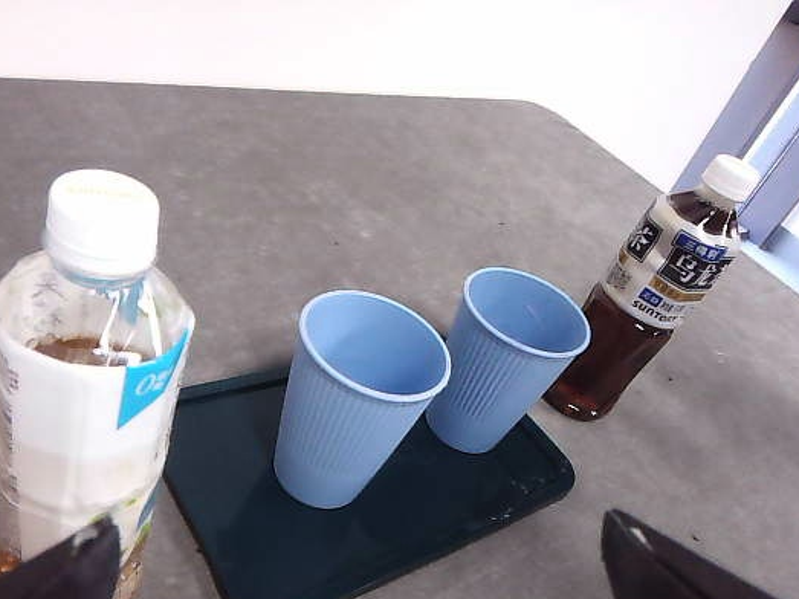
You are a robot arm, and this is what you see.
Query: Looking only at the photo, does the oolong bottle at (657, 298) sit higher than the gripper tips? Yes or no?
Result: Yes.
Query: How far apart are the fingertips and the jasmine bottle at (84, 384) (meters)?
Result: 0.120
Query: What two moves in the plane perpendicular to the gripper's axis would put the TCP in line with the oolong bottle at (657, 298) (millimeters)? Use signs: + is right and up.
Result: [193, -47]
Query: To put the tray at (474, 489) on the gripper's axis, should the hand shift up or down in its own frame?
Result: down
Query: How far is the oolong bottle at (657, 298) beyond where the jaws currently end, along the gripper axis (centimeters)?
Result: 34.0
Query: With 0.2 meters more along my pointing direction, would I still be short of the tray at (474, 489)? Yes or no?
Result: Yes.
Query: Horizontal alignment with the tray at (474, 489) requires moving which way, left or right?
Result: right
